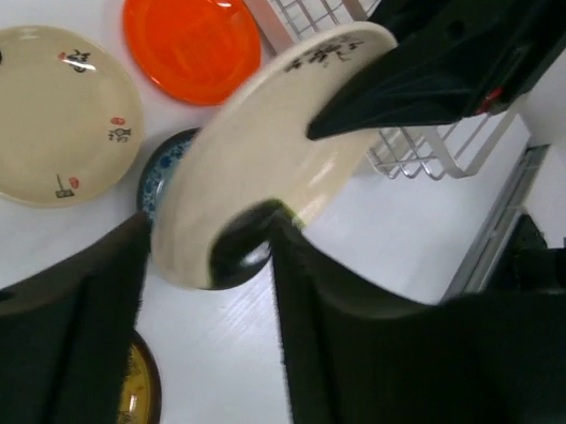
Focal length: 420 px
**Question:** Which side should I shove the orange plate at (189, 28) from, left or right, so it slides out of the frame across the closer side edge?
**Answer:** right

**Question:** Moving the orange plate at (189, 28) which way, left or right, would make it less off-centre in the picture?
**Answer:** right

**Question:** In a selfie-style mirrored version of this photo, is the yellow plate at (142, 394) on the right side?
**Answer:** yes

